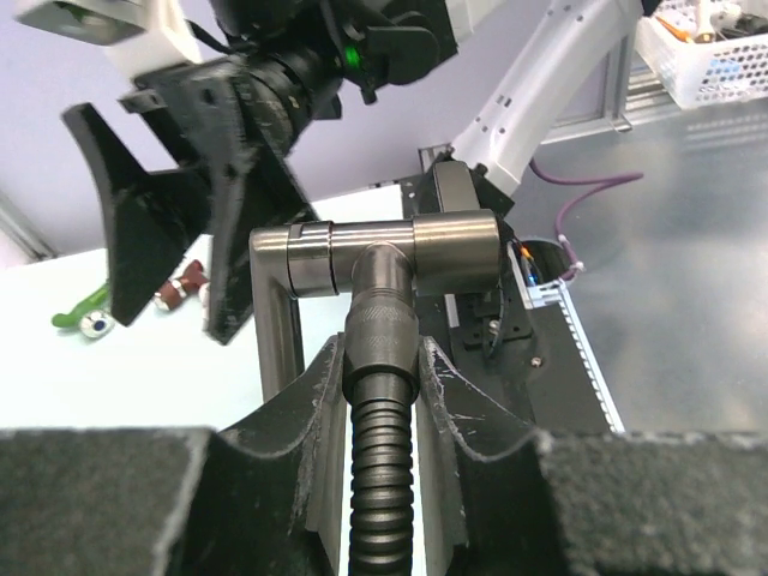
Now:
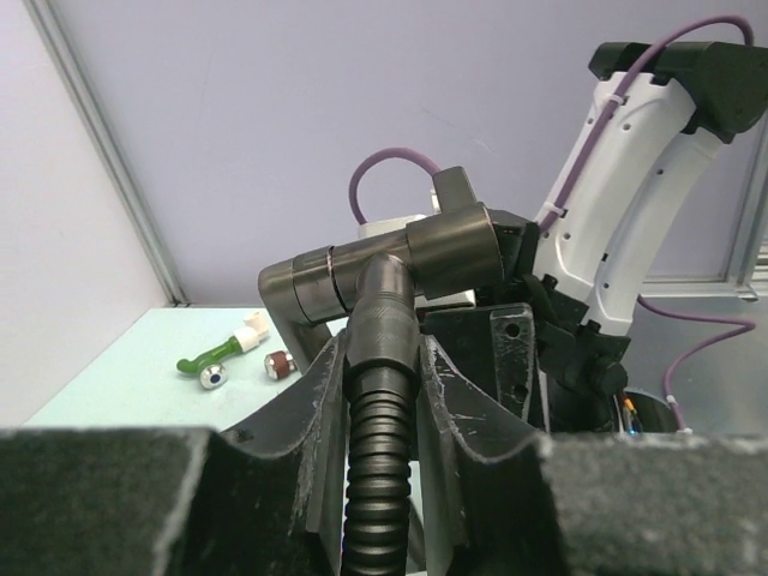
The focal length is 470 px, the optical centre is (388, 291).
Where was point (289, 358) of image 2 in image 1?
[182, 287]
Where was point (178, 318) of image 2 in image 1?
[45, 272]
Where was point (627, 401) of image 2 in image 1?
[523, 250]
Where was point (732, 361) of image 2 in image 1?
[614, 192]
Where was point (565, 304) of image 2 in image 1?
moved
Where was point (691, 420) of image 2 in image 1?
[582, 255]
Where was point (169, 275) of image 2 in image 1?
[23, 230]
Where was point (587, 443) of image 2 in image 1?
on the gripper
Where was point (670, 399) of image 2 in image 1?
[561, 238]
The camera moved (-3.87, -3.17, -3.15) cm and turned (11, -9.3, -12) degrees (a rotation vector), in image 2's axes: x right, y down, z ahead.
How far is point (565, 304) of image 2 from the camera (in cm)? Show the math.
In image 1: it moved, so can't triangulate
Depth ≈ 38.2 cm
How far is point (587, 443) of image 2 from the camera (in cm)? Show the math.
In image 1: it moves with the camera, so can't triangulate
Depth ≈ 3.4 cm
